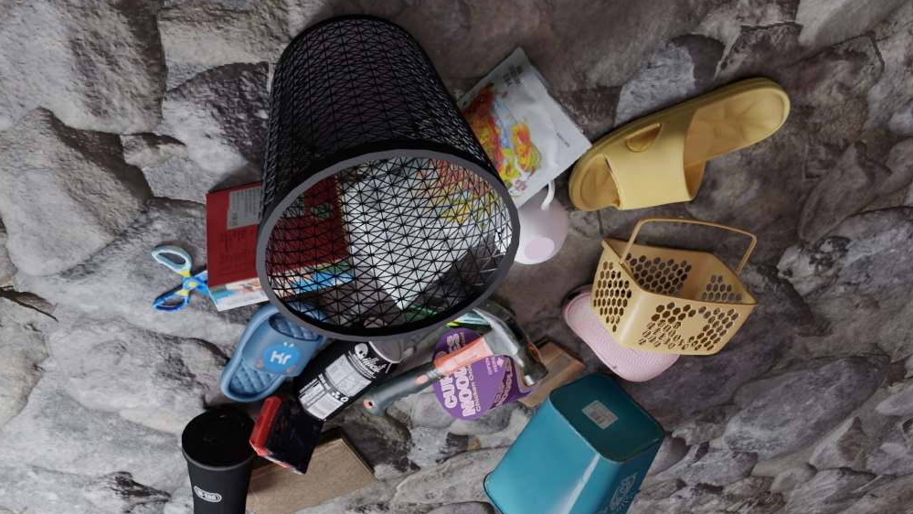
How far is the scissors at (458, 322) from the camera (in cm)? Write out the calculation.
Edge pixels: (403, 313), (488, 324)
True size parallel to the image plane ≈ 11.3 cm
Size in the image = √((488 − 403)² + (324 − 313)²) = 86 px
Focal length ≈ 840 px
Distance = focal length × true size ÷ size in the image = 840 × 11.3 ÷ 86 = 110.4 cm
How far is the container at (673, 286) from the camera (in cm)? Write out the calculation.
Edge pixels: (590, 301), (757, 302)
True size parallel to the image plane ≈ 21.3 cm
Size in the image = √((757 − 590)² + (302 − 301)²) = 167 px
Distance = focal length × true size ÷ size in the image = 840 × 21.3 ÷ 167 = 107.1 cm
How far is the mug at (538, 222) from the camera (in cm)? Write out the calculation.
Edge pixels: (549, 183), (544, 261)
True size parallel to the image plane ≈ 9.1 cm
Size in the image = √((549 − 544)² + (261 − 183)²) = 78 px
Distance = focal length × true size ÷ size in the image = 840 × 9.1 ÷ 78 = 98.0 cm
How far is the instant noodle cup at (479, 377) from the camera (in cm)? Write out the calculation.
Edge pixels: (447, 331), (514, 401)
True size parallel to the image plane ≈ 13.2 cm
Size in the image = √((514 − 447)² + (401 − 331)²) = 97 px
Distance = focal length × true size ÷ size in the image = 840 × 13.2 ÷ 97 = 114.3 cm
